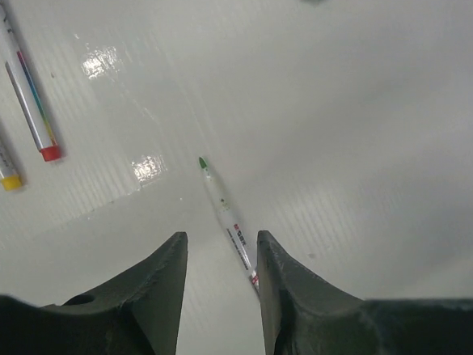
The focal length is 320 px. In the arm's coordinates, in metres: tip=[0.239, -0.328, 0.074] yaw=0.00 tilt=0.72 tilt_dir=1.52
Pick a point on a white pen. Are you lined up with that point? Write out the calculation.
White pen: at (20, 77)
Going straight down, the gripper lands at: (222, 214)
Error right in the picture ≈ -0.119 m
Error up in the picture ≈ 0.084 m
Picture right, in the arm's axes = (cos(yaw), sin(yaw)) = (cos(0.00), sin(0.00)) = (1.000, 0.000)
Picture up, in the arm's axes = (-sin(yaw), cos(yaw)) = (0.000, 1.000)
Move = error right × picture right + error up × picture up = -0.119 × (1.000, 0.000) + 0.084 × (0.000, 1.000) = (-0.119, 0.084) m
Goal = tip + move = (0.239, -0.328) + (-0.119, 0.084) = (0.120, -0.244) m
Length of the move = √((-0.119)² + 0.084²) = 0.146 m
Lined up (within 0.02 m)? 0.146 ≥ 0.02, so no
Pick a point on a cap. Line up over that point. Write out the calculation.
Cap: at (51, 154)
Going straight down, the gripper lands at: (222, 214)
Error right in the picture ≈ -0.102 m
Error up in the picture ≈ 0.039 m
Picture right, in the arm's axes = (cos(yaw), sin(yaw)) = (cos(0.00), sin(0.00)) = (1.000, 0.000)
Picture up, in the arm's axes = (-sin(yaw), cos(yaw)) = (0.000, 1.000)
Move = error right × picture right + error up × picture up = -0.102 × (1.000, 0.000) + 0.039 × (0.000, 1.000) = (-0.102, 0.039) m
Goal = tip + move = (0.239, -0.328) + (-0.102, 0.039) = (0.137, -0.289) m
Length of the move = √((-0.102)² + 0.039²) = 0.109 m
Already lined up (within 0.02 m)? 0.109 ≥ 0.02, so no
